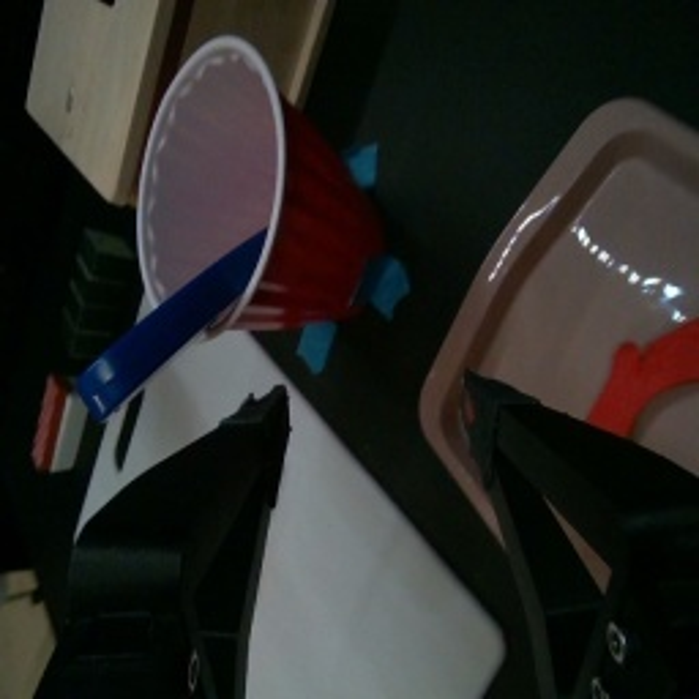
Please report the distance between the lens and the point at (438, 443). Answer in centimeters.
about 22.3 cm
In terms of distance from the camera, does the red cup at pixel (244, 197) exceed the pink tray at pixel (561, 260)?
yes
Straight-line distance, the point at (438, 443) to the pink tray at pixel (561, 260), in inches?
about 3.5 in
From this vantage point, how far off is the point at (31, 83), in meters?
about 0.303 m
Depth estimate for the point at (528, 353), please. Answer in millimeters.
about 208 mm
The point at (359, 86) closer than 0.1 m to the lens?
no
